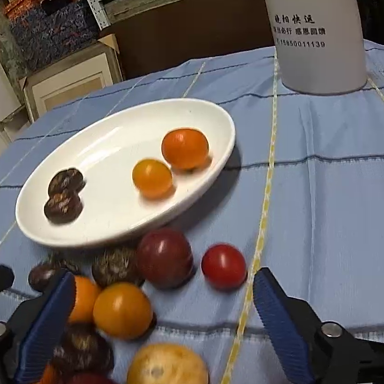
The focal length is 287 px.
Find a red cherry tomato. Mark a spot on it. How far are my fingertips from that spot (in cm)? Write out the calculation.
Where the fingertips would meet: at (168, 276), depth: about 12.9 cm
Red cherry tomato: at (223, 267), depth: about 17.1 cm
Ahead = object depth - fingertip depth = 17.1 - 12.9 = 4.2 cm
Right of the fingertips: about 3.5 cm
Down from the fingertips: about 0.6 cm
Total distance = sqrt(ahead^2 + right^2 + down^2) = sqrt(4.2^2 + 3.5^2 + 0.6^2) = 5.5 cm
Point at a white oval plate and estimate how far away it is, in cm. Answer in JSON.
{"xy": [210, 123], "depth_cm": 31.6}
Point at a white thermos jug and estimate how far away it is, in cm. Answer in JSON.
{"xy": [316, 6], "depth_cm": 25.5}
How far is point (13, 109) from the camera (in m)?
1.43
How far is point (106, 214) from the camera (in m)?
0.28
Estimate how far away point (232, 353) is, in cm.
14.6
